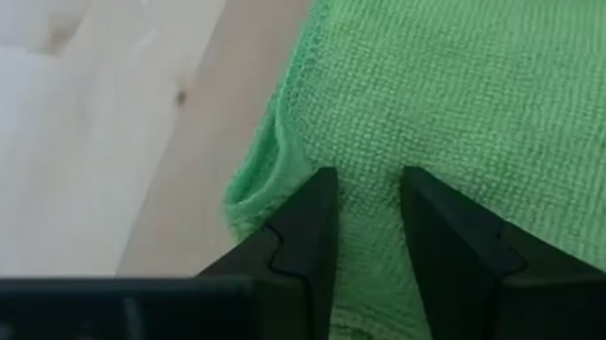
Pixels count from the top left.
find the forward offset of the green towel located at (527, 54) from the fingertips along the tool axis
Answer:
roughly 21 millimetres
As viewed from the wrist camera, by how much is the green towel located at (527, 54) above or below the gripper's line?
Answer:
up: 30 millimetres
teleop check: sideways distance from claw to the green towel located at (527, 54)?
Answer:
right: 43 millimetres
